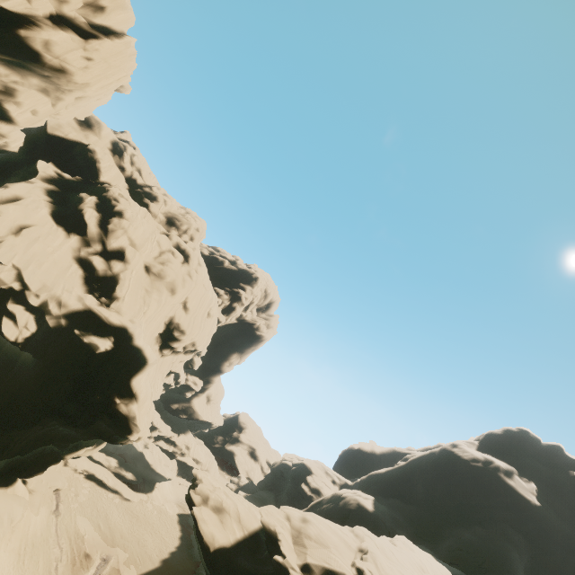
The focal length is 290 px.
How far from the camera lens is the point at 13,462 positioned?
30.3 meters

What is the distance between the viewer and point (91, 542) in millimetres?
34375

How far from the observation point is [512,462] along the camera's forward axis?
50.6 m

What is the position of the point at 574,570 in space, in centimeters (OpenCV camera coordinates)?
(3747, 3700, 3753)

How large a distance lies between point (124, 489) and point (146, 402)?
34.5 meters

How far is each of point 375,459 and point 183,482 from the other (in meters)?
45.3

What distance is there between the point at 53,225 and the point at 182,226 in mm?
19593

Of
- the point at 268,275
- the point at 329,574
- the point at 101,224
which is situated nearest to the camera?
the point at 329,574

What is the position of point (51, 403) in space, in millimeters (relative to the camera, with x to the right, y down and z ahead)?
(-15663, 7727, 19094)

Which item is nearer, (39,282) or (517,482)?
(39,282)

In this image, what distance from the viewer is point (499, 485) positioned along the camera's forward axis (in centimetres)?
4334

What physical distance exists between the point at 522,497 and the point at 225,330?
186 feet

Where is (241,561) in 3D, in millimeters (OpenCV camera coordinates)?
(-3269, 19329, 20312)

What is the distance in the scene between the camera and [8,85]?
2484 centimetres

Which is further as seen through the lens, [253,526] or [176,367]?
[176,367]

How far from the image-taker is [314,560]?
61.9 feet

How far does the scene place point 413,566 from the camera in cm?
2403

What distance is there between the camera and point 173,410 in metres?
66.4

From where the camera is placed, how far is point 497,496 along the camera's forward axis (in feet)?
139

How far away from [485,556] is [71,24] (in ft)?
231

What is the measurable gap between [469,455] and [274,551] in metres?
44.5

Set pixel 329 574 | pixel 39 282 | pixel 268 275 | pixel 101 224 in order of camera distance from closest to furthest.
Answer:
pixel 329 574, pixel 39 282, pixel 101 224, pixel 268 275
